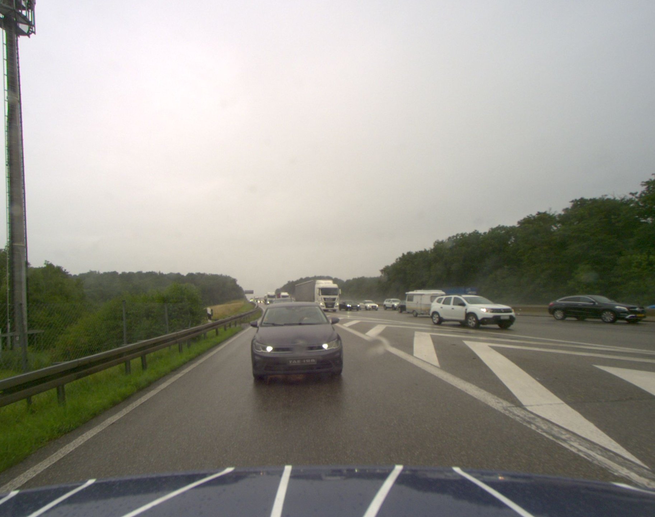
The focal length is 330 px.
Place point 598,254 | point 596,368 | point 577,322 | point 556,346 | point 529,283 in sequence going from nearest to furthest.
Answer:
1. point 596,368
2. point 556,346
3. point 577,322
4. point 598,254
5. point 529,283

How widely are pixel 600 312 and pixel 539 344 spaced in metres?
14.7

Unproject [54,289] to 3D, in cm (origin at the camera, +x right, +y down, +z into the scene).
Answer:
(-4559, 502, 4907)

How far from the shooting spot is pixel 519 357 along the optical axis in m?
8.23

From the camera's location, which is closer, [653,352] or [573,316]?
[653,352]

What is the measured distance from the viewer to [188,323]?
12.3m

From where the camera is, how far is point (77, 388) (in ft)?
14.0

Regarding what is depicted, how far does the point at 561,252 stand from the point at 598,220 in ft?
27.9

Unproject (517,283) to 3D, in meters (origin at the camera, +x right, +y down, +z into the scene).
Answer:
(44.21, 6.57, 84.17)

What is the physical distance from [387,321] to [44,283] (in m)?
54.5

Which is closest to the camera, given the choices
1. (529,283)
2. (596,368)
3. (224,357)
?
(596,368)

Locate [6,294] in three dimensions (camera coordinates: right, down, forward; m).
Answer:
(-35.74, 3.89, 31.97)

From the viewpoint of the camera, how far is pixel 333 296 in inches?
1627

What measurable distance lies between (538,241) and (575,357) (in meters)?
87.1

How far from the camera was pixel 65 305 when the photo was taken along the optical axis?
125 ft

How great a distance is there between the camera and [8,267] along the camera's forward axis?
31854mm

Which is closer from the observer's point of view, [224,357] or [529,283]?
[224,357]

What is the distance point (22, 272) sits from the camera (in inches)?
1272

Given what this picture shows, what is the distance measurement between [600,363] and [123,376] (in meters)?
10.7

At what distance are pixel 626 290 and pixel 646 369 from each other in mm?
69517

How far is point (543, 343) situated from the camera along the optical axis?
10780mm

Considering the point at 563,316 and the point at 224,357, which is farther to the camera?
the point at 563,316

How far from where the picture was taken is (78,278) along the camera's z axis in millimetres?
60803
